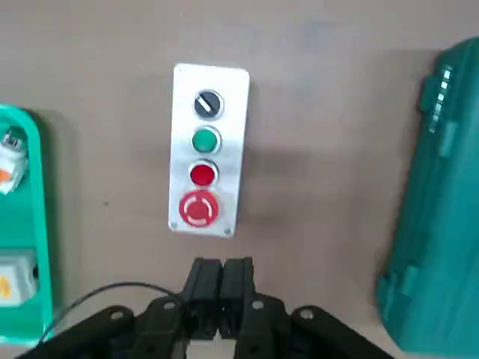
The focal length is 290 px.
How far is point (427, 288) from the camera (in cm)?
30.4
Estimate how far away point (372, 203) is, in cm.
35.9
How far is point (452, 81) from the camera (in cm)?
27.9
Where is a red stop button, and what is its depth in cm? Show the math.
Location: (198, 205)
Edge pixels: (179, 208), (218, 208)
Size in pixels = 218 − 179 = 39 px
Actual size ≈ 3.8 cm
Distance from the camera = focal length × actual size / size in pixels = 290 × 3.8 / 39 = 28.3 cm
